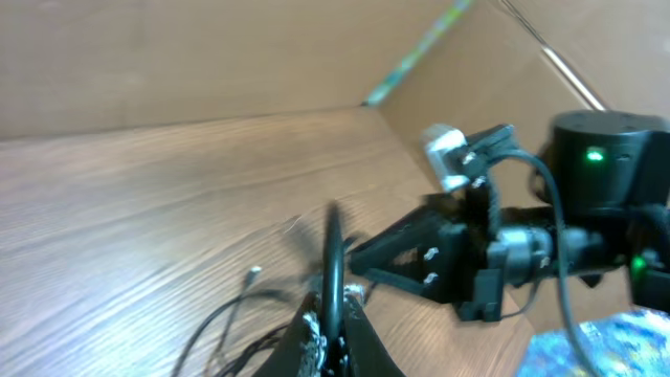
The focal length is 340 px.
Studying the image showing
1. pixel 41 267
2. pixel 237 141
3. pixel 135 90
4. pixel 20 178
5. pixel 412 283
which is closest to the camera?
pixel 412 283

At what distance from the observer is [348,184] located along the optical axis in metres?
0.83

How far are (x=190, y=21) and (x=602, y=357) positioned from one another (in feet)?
3.91

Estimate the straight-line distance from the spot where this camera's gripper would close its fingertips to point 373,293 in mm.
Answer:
629

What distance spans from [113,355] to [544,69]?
96.8cm

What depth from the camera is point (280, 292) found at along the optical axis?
0.58 meters

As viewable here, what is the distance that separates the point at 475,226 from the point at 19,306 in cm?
50.7

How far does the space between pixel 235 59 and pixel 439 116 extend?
0.61 metres

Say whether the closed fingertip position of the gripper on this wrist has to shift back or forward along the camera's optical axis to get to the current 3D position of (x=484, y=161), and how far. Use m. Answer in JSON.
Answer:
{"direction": "forward", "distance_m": 0.136}

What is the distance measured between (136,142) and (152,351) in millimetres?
345

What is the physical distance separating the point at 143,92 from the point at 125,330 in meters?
0.36

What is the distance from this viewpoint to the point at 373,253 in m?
0.26

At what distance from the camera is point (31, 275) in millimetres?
415

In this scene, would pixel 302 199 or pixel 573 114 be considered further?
pixel 302 199

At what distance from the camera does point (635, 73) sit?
67.6 cm

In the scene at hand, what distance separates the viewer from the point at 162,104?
59.2 centimetres

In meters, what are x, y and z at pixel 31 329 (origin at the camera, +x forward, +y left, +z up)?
(0.389, 0.352, -0.162)

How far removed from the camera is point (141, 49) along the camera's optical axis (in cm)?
48.2

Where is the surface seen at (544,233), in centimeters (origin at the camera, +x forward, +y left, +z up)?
(25.1, -15.5, -3.3)

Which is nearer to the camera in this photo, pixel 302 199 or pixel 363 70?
pixel 302 199

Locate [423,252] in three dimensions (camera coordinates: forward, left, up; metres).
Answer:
(0.256, -0.065, -0.048)

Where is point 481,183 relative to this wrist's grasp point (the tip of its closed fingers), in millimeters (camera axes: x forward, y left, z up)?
(141, -102, 37)

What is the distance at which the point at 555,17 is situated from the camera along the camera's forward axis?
74.0cm

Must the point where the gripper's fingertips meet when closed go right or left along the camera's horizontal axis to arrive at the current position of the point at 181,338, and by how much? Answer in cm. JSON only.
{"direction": "left", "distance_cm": 21.3}

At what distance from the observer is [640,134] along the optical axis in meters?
0.21

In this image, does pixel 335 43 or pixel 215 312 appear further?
pixel 335 43

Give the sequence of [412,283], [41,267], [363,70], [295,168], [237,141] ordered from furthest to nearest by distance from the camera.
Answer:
1. [363,70]
2. [295,168]
3. [237,141]
4. [41,267]
5. [412,283]
